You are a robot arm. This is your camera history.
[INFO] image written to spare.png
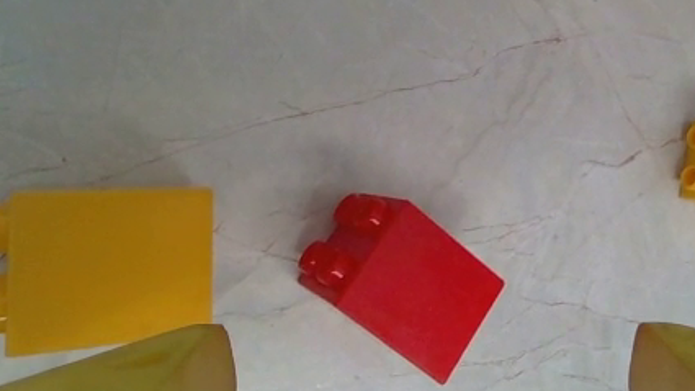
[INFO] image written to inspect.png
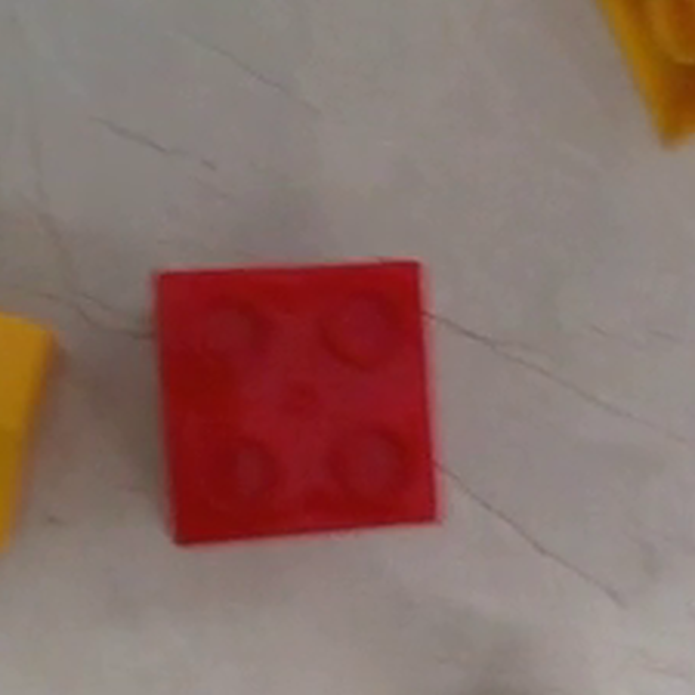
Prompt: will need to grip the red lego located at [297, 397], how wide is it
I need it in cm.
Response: 3.2

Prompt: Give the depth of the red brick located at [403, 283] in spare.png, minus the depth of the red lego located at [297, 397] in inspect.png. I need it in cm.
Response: 2.1

